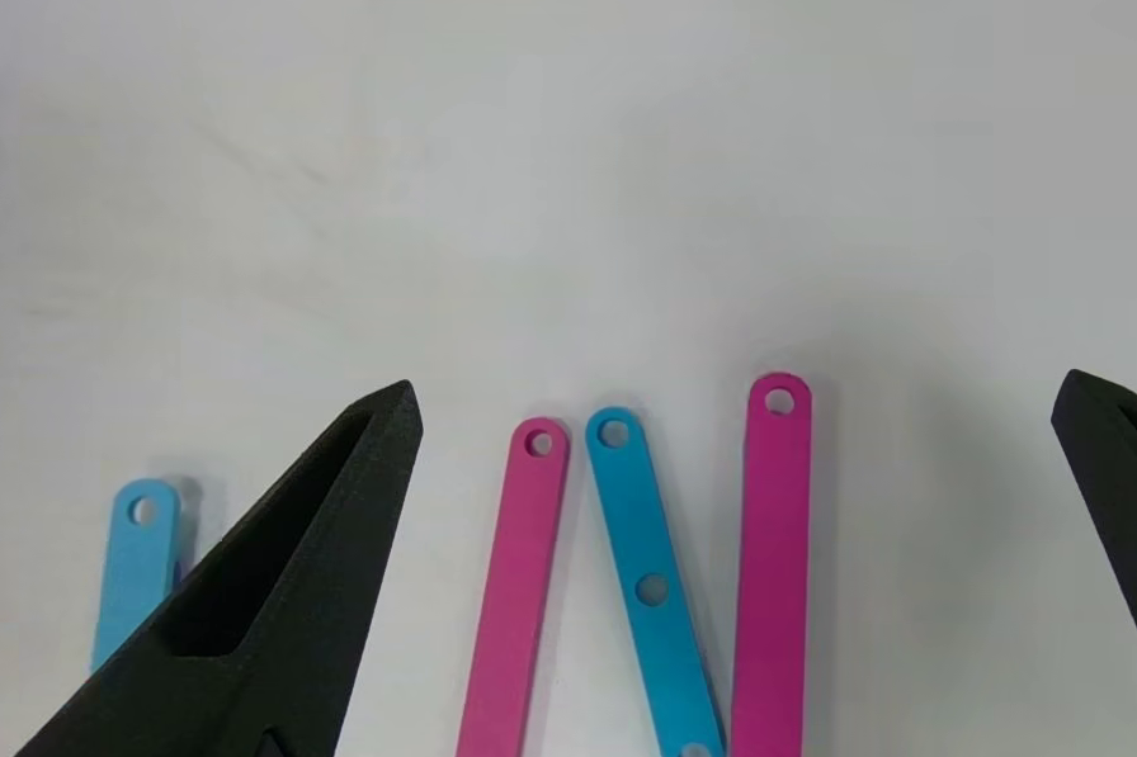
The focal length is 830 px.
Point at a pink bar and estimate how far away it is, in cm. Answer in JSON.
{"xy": [536, 472], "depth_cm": 25.8}
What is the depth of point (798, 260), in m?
0.282
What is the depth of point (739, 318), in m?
0.277
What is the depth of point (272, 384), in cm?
27.7
